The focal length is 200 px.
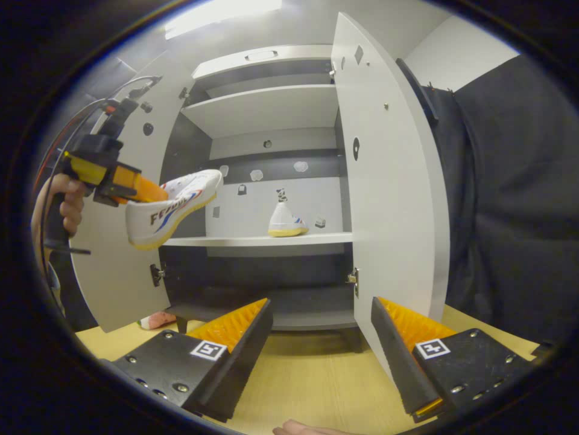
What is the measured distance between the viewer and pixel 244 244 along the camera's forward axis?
366mm

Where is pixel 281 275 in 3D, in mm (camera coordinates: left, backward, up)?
(31, -596, -211)

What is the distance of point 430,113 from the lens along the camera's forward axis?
715 millimetres

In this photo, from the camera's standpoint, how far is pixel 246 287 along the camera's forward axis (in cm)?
57.6

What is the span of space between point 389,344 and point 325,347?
40.8cm

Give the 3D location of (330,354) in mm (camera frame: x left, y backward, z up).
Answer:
(-79, -338, -364)

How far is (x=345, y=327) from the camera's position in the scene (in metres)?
0.309

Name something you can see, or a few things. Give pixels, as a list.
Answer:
- wooden floor [309,374]

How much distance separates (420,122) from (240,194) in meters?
0.640

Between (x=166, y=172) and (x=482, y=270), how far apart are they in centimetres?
140.3

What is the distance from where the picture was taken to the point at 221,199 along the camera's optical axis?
0.691m

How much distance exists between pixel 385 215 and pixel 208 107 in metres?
0.619

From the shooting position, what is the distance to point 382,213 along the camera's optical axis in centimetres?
18.7

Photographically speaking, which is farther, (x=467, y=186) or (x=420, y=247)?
(x=467, y=186)

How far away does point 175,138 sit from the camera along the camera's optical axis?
0.468 m

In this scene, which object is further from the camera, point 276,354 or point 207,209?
point 207,209

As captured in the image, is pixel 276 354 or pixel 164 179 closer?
pixel 276 354

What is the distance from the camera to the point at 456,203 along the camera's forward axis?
67.2cm
